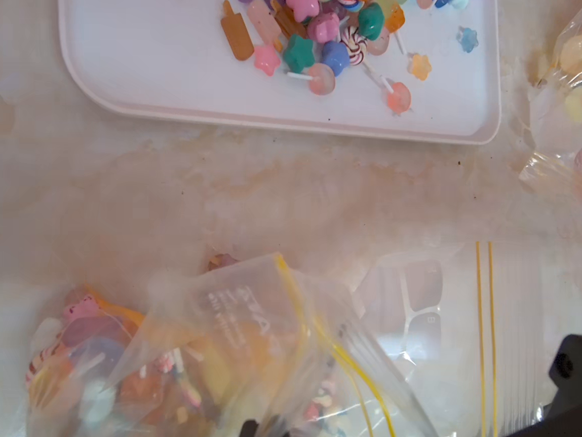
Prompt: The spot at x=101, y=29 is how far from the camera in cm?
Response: roughly 19.9 centimeters

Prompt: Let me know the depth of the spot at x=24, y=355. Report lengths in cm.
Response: roughly 17.0 centimeters

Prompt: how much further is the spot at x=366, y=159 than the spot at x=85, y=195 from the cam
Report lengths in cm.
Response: roughly 10.7 centimeters

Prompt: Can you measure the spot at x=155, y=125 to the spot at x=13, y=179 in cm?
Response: roughly 8.4 centimeters

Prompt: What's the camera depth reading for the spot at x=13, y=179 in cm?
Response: roughly 17.4 centimeters

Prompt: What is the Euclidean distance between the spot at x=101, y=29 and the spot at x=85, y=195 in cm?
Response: roughly 9.4 centimeters

